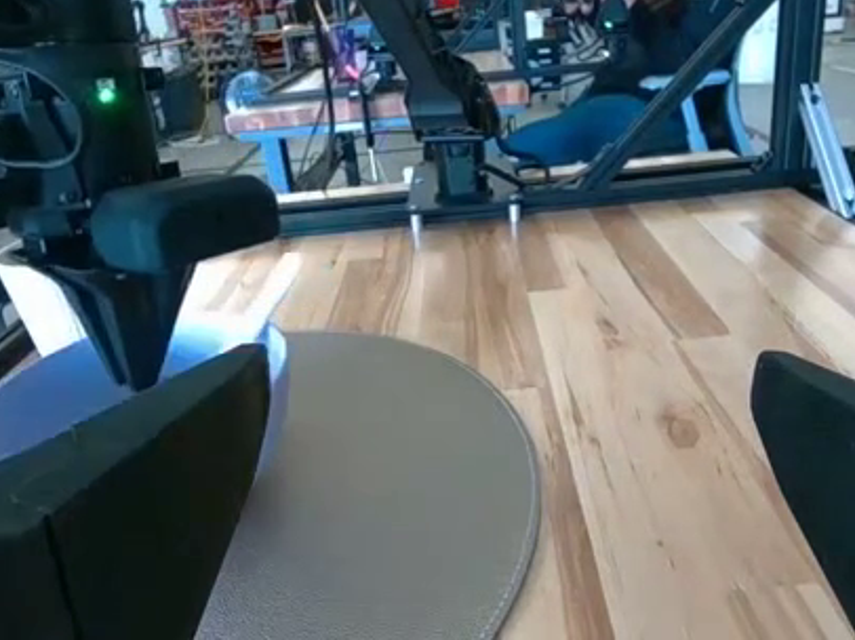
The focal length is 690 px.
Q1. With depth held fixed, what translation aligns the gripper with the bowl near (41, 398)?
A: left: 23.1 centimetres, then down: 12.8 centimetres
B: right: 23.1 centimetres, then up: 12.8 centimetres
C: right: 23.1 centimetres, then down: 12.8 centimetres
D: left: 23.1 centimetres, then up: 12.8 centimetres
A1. A

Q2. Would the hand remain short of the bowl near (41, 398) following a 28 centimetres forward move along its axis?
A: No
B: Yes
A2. A

